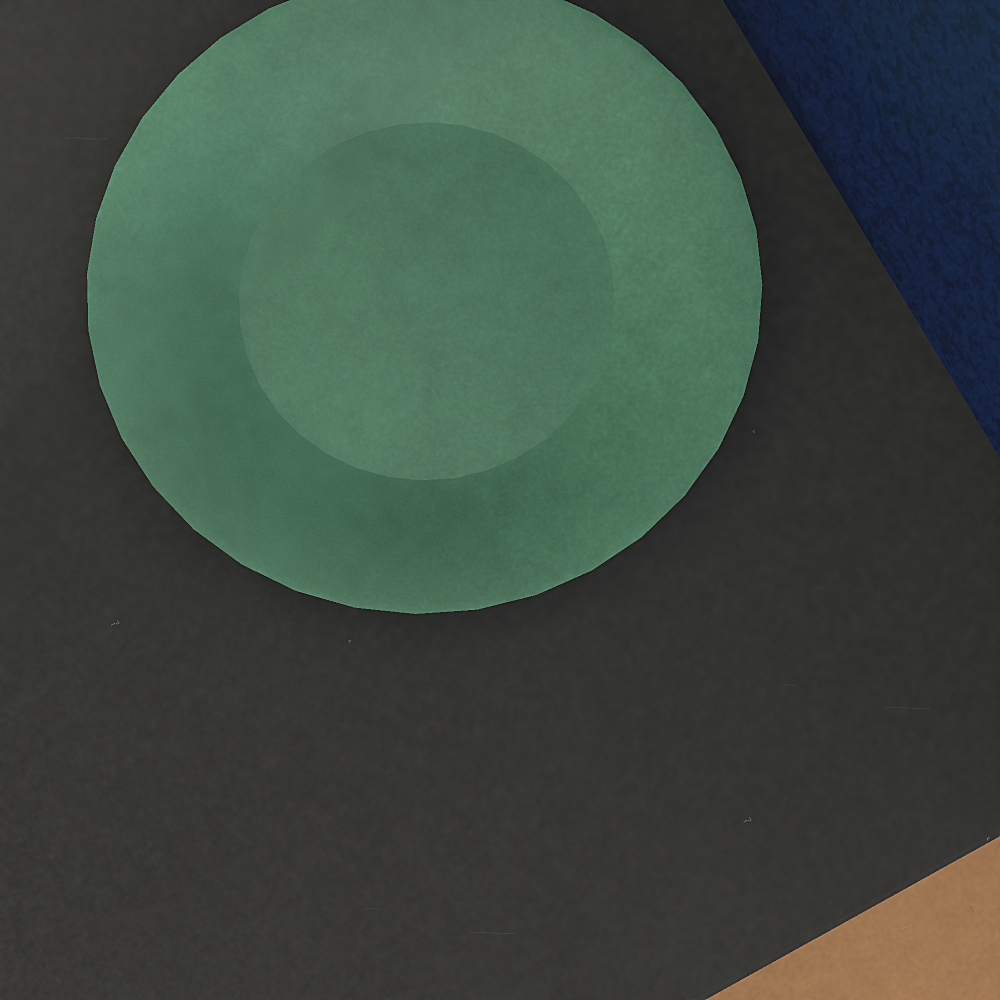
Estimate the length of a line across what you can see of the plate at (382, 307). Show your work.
True size ≈ 22.5 cm
Endpoints: (88, 307), (760, 307)
Apparent size = 760 - 88 = 672 px
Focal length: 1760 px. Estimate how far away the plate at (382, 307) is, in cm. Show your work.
Depth = focal length * true size / apparent size = 1760 * 22.5 / 672 = 58.9 cm
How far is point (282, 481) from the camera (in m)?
0.586
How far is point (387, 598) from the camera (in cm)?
56.6
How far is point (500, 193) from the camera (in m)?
0.615
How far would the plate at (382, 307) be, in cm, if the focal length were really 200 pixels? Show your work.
Depth = focal length * true size / apparent size = 200 * 22.5 / 672 = 6.7 cm
